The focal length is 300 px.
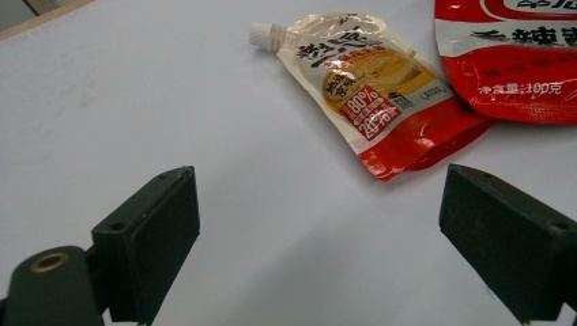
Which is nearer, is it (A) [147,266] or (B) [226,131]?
(A) [147,266]

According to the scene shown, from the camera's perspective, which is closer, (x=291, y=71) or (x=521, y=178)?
(x=521, y=178)

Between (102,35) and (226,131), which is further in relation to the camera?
(102,35)

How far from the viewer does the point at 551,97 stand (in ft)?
0.50

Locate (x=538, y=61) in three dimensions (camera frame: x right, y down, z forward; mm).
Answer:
(136, -56, 160)

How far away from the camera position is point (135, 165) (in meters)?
0.19

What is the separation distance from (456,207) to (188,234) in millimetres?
81

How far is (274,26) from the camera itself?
0.23m

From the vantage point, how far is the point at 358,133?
0.17m

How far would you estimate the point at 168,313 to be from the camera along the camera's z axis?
137mm

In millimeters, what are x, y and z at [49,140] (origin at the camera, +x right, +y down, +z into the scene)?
(-178, -17, 217)

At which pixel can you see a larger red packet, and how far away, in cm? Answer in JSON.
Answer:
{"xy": [517, 61], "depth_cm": 16.5}

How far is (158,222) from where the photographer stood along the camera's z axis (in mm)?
72

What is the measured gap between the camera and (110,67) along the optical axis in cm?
26.2

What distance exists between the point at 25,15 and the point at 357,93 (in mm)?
1417

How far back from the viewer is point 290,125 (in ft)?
0.64

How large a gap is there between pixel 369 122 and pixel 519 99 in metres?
0.08

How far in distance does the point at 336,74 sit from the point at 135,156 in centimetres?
14.4
